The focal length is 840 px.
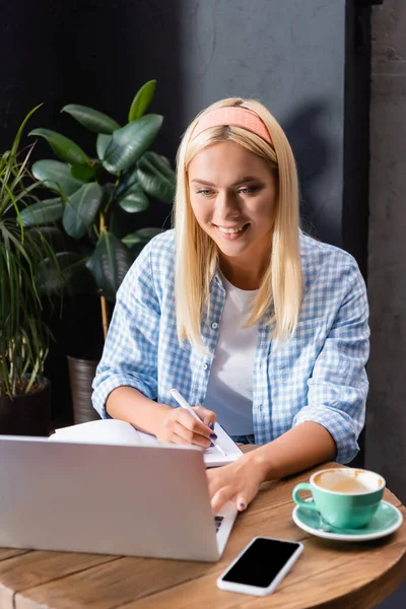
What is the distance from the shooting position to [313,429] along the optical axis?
1421 mm

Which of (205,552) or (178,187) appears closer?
(205,552)

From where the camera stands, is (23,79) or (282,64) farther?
(23,79)

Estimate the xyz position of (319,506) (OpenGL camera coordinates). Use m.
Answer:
(0.15, -0.26, -1.09)

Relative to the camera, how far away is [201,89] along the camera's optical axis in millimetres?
2711

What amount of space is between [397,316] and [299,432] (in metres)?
1.30

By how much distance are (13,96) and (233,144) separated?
5.36ft

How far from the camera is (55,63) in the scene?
3084 mm

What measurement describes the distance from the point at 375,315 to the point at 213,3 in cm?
110

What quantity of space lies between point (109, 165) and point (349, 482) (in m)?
1.74

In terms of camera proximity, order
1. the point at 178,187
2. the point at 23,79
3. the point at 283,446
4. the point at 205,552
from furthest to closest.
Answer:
the point at 23,79
the point at 178,187
the point at 283,446
the point at 205,552

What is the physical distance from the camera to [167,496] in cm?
98

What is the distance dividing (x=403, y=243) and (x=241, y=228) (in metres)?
1.10

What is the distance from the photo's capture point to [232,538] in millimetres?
1096

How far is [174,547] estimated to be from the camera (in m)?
1.03

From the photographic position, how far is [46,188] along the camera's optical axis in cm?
270

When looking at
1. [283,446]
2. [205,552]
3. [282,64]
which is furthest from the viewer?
[282,64]

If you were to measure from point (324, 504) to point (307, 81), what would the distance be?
65.1 inches

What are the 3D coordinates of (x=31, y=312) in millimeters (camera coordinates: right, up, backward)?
(-540, -24, -2646)

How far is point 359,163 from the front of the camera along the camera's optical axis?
2531mm

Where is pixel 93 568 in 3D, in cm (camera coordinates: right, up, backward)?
(-13, -33, -103)

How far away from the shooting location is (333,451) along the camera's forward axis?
142cm
